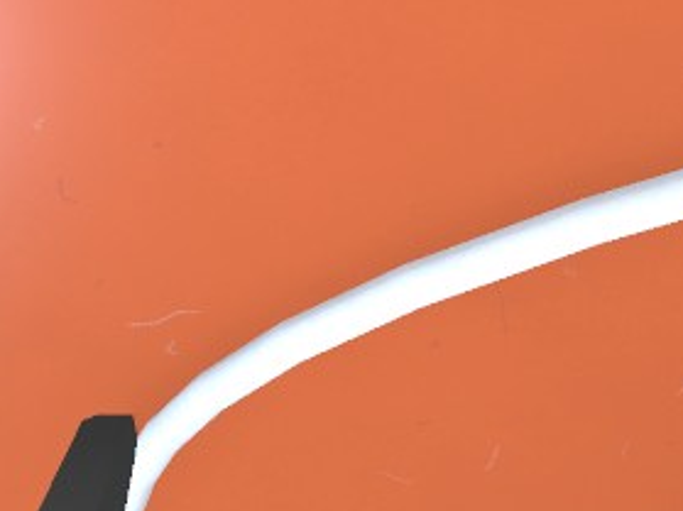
Estimate the distance that separates the surface at column 84, row 99 and the surface at column 23, row 429. Round it. Spell it out. Five centimetres
Say which is more distant from the camera: the surface at column 23, row 429 or the surface at column 84, row 99. The surface at column 23, row 429
Tell me the distance from the viewpoint to the surface at column 620, row 289. Round it. Spell it out. Twelve centimetres
How far does the surface at column 380, row 204 lie from the point of view of this shot? Round it. Spell it out. Eleven centimetres
